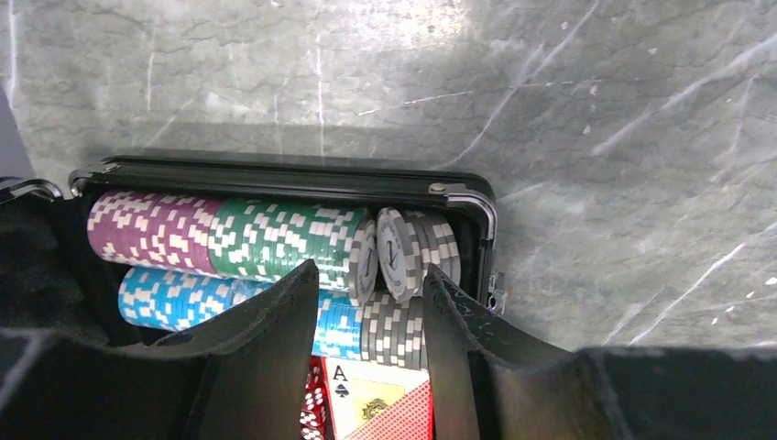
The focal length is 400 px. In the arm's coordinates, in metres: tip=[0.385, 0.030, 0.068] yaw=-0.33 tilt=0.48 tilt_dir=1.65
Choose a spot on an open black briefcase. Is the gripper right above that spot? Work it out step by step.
Open black briefcase: at (275, 174)
Spot straight below the gripper: (381, 246)
Offset right in the image ≈ -0.054 m
Offset up in the image ≈ 0.022 m
Image right, in the arm's axes = (cos(yaw), sin(yaw)) = (cos(-0.33), sin(-0.33)) = (0.946, -0.324)
Image up, in the arm's axes = (-sin(yaw), cos(yaw)) = (0.324, 0.946)
Move = offset right · image right + offset up · image up = -0.054 · (0.946, -0.324) + 0.022 · (0.324, 0.946) = (-0.044, 0.038) m
New position = tip + move = (0.385, 0.030) + (-0.044, 0.038) = (0.341, 0.068) m
Length of the move = √((-0.044)² + 0.038²) = 0.058 m
Lined up (within 0.02 m)? 0.058 ≥ 0.02, so no
